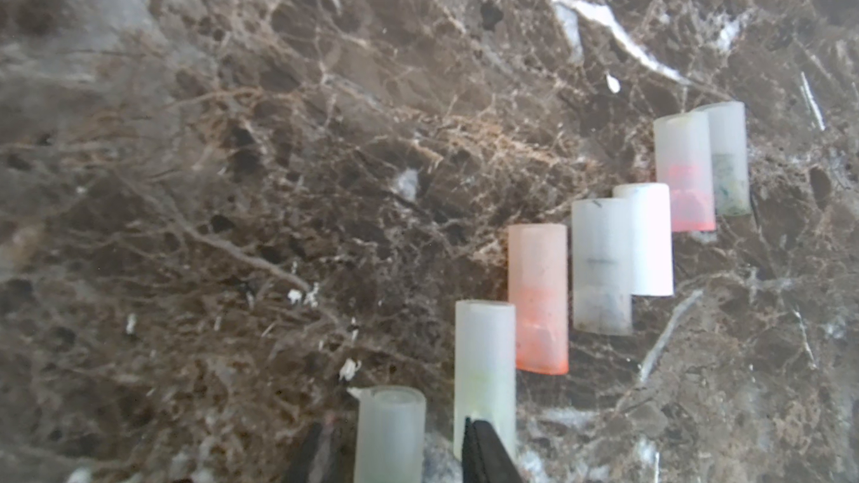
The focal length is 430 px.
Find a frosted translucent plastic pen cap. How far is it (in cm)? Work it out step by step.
Position in the image: (483, 401)
Edges: (455, 380), (514, 380)
Size in the image = 514 - 455 = 59 px
Physical size: about 1.5 cm
Distance from the camera = focal length * physical size / size in the image = 430 * 1.5 / 59 = 10.9 cm
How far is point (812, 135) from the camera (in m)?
0.185
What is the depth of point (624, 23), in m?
0.148
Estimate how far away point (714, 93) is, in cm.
16.3
